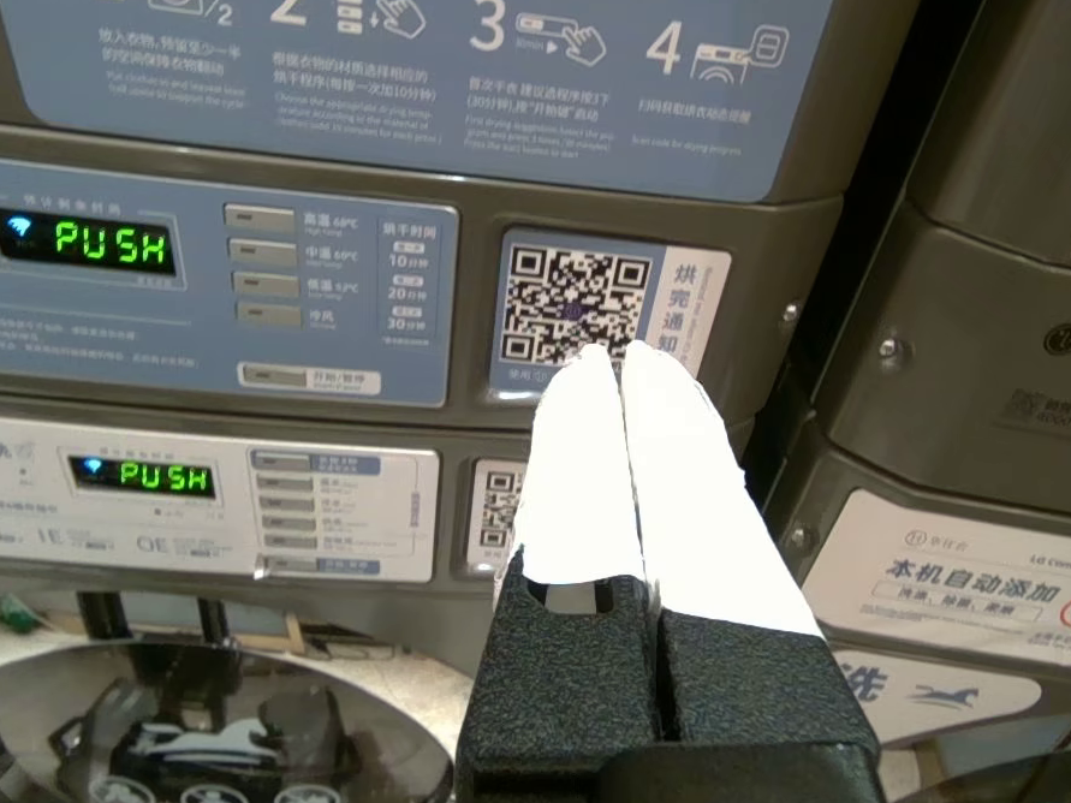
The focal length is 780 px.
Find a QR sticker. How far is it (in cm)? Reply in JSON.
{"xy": [575, 308], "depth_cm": 35.1}
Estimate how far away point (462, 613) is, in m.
0.491
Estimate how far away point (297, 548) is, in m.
0.437
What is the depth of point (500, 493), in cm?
42.6
